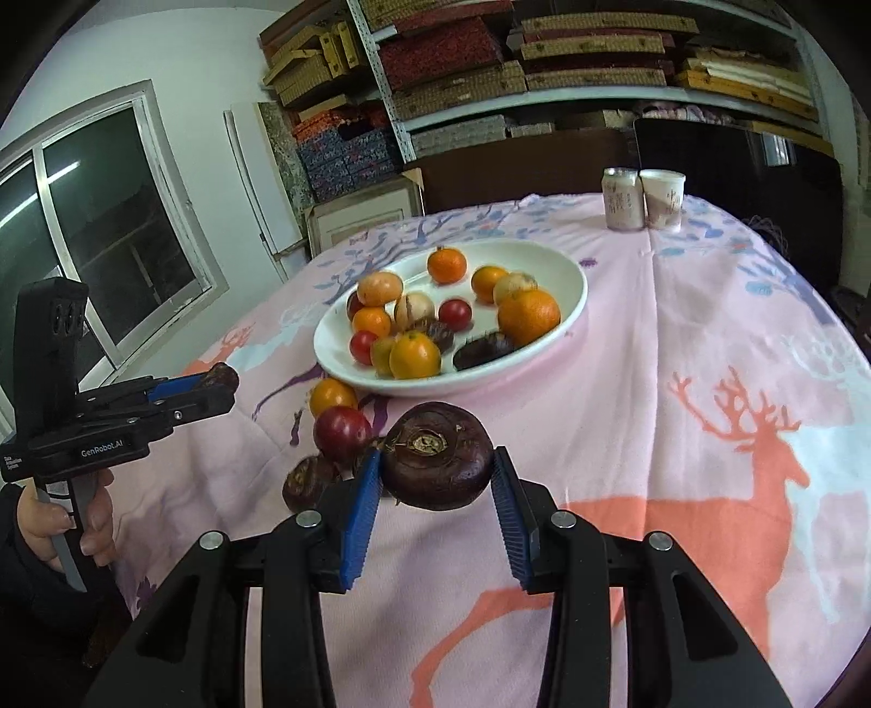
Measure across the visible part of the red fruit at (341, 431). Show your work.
Real span ≈ 3.8 cm
Opposite edges: (324, 456), (359, 409)
Apparent span = √((359 − 324)² + (456 − 409)²) = 59 px
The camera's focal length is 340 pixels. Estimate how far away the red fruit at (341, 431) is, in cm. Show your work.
Distance from the camera = focal length × real span ÷ apparent span = 340 × 3.8 ÷ 59 = 21.9 cm
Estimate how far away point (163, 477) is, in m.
0.245
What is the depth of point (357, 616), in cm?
12.7
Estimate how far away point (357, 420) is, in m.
0.206
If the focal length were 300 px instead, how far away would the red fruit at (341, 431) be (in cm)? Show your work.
Distance from the camera = focal length × real span ÷ apparent span = 300 × 3.8 ÷ 59 = 19.3 cm
